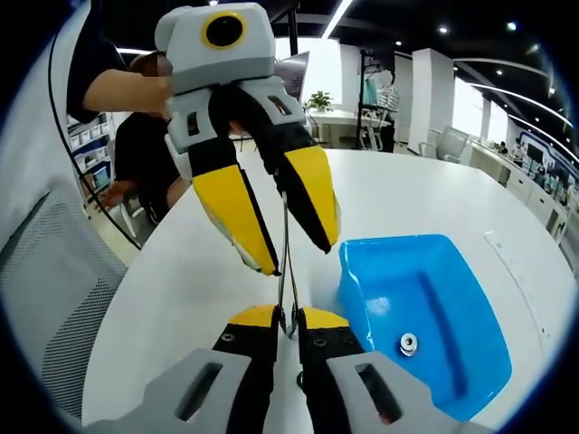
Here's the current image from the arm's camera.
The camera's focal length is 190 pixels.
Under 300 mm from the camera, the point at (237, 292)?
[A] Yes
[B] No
A
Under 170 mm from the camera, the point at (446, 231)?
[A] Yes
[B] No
B
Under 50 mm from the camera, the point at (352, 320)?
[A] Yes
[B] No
B
